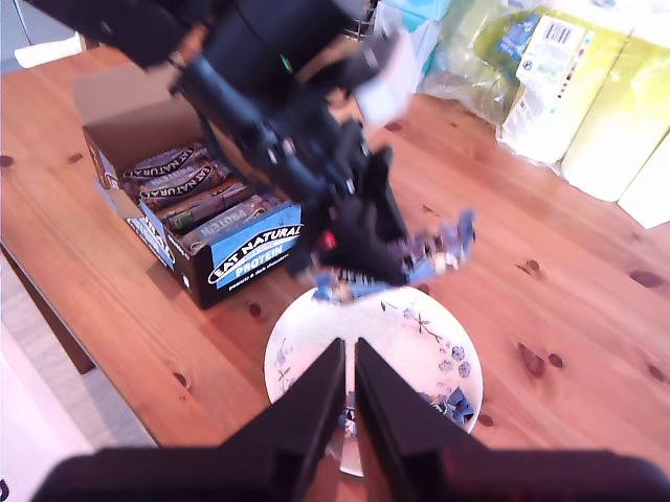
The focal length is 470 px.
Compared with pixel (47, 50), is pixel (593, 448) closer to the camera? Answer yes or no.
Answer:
Yes.
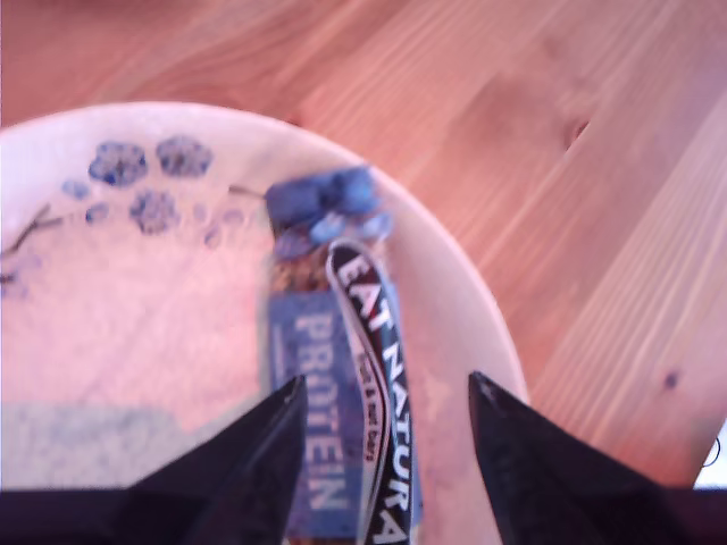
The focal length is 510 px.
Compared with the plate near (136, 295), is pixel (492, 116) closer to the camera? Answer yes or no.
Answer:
No.
